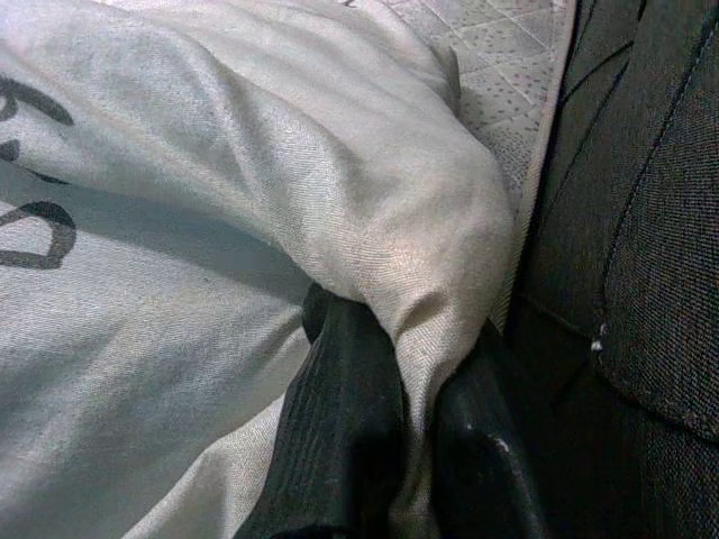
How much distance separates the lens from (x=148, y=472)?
0.09 meters

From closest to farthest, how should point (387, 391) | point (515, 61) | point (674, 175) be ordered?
point (387, 391), point (674, 175), point (515, 61)

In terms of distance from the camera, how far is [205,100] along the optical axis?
0.08m

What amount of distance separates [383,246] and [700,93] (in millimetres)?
213

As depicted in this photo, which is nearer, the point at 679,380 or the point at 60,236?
the point at 60,236

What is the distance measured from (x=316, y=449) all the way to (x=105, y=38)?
0.298 feet

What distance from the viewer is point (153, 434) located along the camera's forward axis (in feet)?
0.30

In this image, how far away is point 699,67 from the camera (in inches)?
8.46

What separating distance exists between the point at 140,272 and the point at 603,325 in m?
0.22

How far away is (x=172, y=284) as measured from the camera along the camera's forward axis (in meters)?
0.10

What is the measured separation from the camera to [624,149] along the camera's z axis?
0.935 ft

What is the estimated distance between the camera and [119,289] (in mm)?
97

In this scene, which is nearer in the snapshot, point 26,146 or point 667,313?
point 26,146

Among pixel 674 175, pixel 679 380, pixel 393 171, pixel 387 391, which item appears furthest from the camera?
pixel 674 175

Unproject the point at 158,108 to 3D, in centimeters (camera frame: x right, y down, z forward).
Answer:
(-3.9, -3.0, 8.7)

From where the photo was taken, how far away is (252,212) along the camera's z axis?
0.283ft

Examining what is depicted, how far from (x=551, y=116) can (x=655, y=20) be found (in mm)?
251

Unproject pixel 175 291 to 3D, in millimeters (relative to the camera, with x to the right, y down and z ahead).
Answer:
(-41, 6, 100)

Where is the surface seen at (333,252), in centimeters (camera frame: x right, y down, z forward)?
(-0.5, -0.2, 7.5)

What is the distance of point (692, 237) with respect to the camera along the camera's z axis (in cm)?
17.1

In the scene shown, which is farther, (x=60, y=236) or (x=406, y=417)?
(x=60, y=236)

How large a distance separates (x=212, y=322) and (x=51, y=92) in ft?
0.19

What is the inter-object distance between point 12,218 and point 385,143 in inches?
3.38
